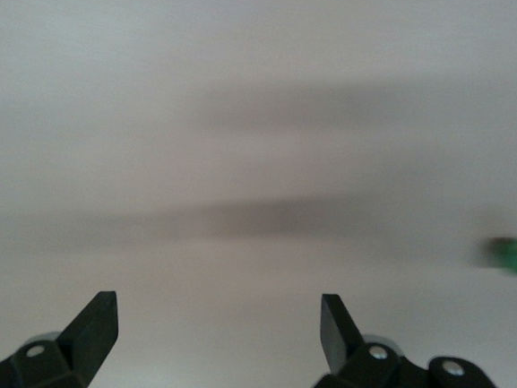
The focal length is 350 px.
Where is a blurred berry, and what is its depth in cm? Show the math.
Pixel: (508, 256)
Edges: (508, 237), (508, 270)
Span in the image = 270 − 237 = 33 px
Physical span ≈ 3.0 cm
Depth = focal length × physical span / span in the image = 350 × 3.0 / 33 = 31.8 cm
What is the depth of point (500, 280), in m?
0.30
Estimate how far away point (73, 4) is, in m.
0.23
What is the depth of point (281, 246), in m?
0.29
